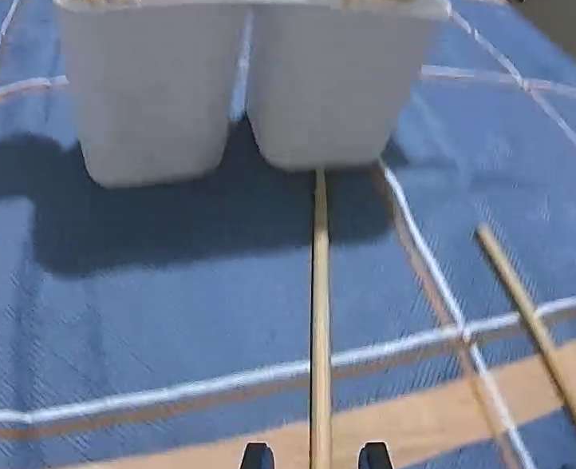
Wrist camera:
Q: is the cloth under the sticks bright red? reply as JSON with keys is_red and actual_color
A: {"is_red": false, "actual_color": "blue"}
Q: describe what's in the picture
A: A gripper's dark fingertips are near a thin wooden stick on a blue cloth with white and brown lines, with a second stick to the right and a white two-part container at the top.
Q: What distance separates the straight chopstick at (319, 358) from the camera, in meters? No need to be exact. Tell me briefly.
A: Maybe 0.17 m.
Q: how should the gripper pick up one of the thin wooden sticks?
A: pinch gently across its thin width
Q: What distance separates the spot at (468, 13) from the camera, in meters? No need to be exact. Tell me briefly.
A: 0.45 m or so.
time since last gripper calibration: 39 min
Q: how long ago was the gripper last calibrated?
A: 39 minutes ago
Q: Tell which is farther away: the spot at (530, 68) or the spot at (538, 239). Tell me briefly.
A: It would be the spot at (530, 68).
Q: Does the spot at (561, 153) appear deeper in the image than the white two-compartment utensil holder at (164, 76)?
A: yes
